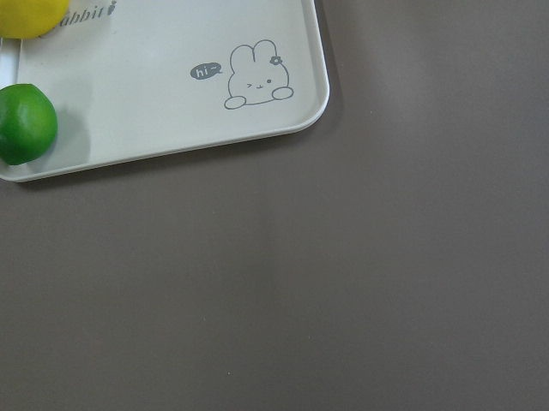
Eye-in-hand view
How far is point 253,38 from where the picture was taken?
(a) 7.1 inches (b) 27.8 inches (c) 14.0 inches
(c) 14.0 inches
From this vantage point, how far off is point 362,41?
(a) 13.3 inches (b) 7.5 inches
(a) 13.3 inches
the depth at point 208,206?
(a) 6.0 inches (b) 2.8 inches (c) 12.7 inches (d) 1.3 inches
(c) 12.7 inches
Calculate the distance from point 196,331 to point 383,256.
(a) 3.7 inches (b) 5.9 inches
(b) 5.9 inches
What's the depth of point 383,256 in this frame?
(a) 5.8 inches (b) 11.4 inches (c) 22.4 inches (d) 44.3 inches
(b) 11.4 inches
